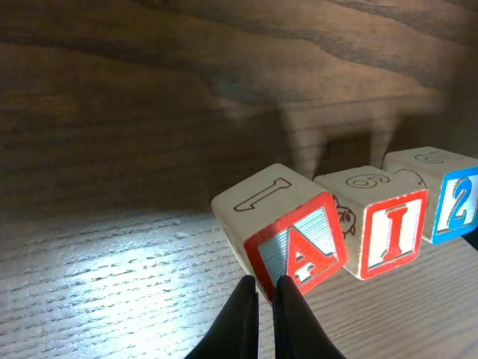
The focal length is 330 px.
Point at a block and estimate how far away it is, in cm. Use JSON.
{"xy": [275, 210], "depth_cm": 9.1}
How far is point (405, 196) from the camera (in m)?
0.11
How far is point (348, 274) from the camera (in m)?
0.15
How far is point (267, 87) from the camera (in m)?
0.11
